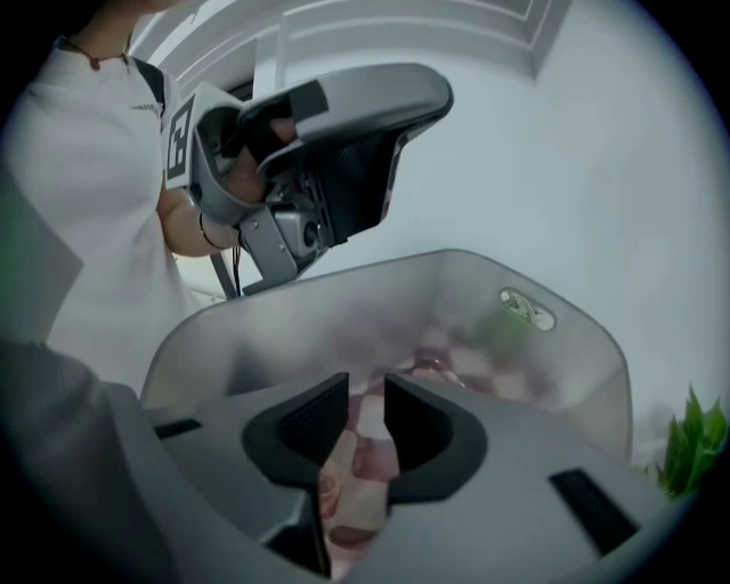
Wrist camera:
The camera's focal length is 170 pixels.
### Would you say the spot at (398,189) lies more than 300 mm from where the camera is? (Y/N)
Y.

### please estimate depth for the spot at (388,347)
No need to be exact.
~28 cm.

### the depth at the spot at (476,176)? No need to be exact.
~44 cm.

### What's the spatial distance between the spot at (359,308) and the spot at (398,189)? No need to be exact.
~50 cm.

